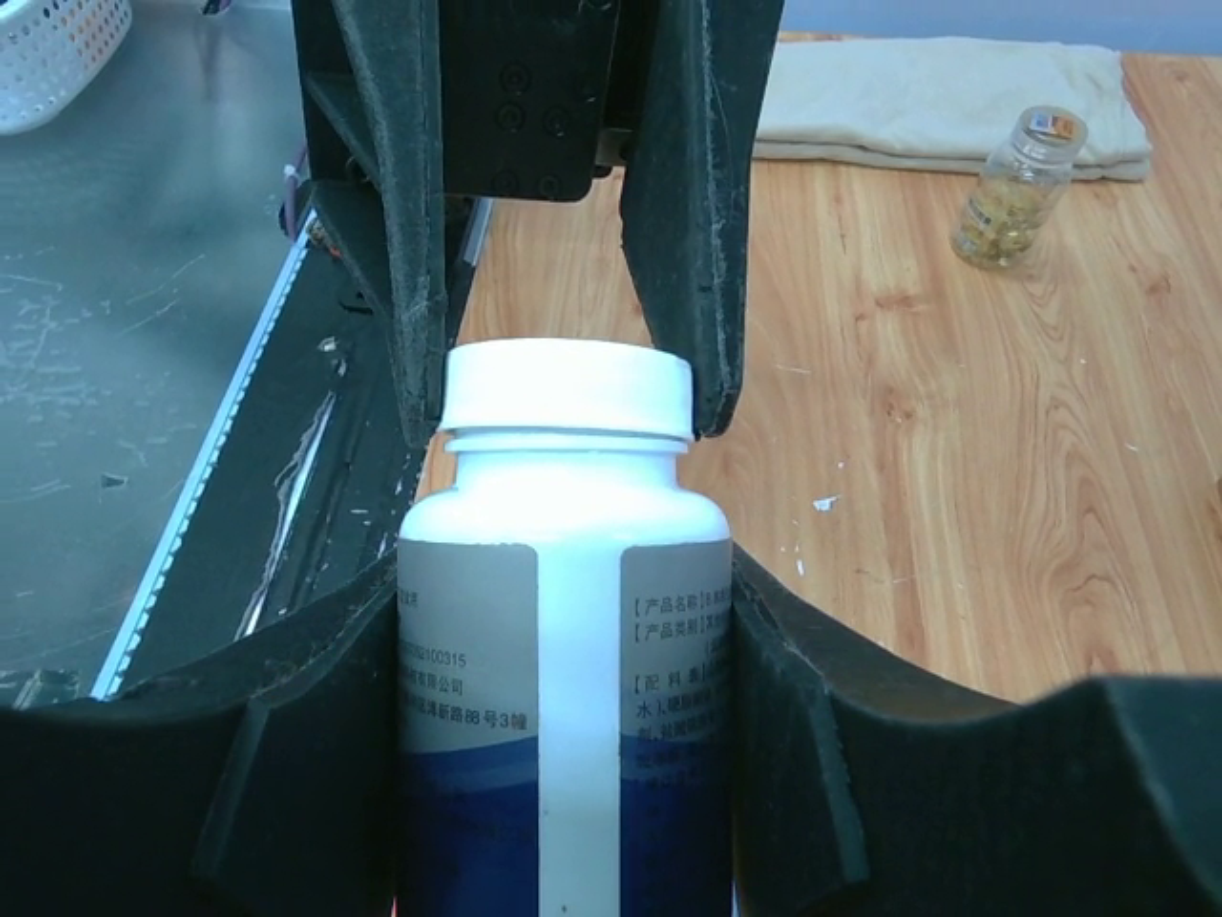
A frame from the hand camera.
Say the depth of the round cap near [554, 383].
Answer: Roughly 3.8 inches.
Teleop here, how wide is the round cap near [554, 383] so I can set the jaws?
Answer: Roughly 0.5 inches.
please estimate depth for the white pill bottle
Answer: Roughly 3.5 inches.
